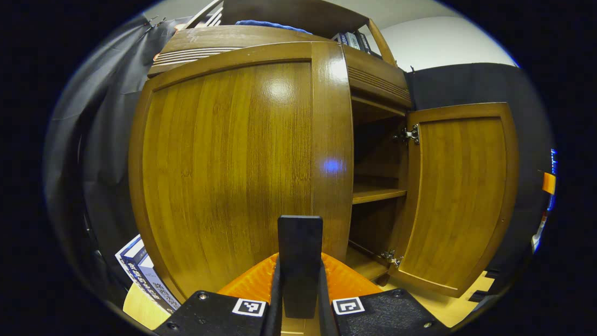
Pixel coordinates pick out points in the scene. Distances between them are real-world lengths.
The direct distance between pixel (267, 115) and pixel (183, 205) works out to 11 cm.
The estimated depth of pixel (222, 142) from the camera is 12 cm.
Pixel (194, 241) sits 12 cm from the camera.
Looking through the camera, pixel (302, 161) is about 12 cm away.
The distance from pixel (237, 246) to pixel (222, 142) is 9 cm.
